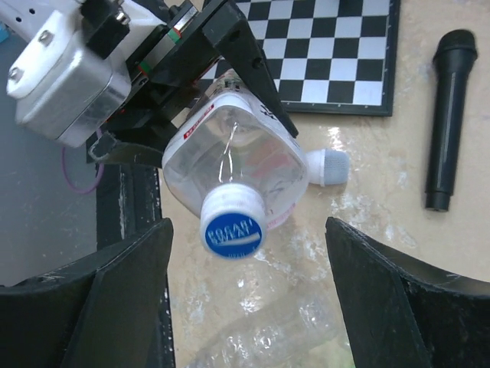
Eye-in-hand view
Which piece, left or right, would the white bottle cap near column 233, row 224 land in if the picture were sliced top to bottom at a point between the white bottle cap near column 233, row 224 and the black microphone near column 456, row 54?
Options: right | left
left
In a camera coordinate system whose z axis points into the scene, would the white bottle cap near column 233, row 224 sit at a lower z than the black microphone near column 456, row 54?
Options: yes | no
yes
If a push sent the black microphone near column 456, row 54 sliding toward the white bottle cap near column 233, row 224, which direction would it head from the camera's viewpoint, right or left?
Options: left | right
left
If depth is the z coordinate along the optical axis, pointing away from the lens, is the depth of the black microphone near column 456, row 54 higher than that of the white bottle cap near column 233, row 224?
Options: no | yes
yes
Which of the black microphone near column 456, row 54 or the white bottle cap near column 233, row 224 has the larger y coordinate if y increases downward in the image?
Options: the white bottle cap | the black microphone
the white bottle cap
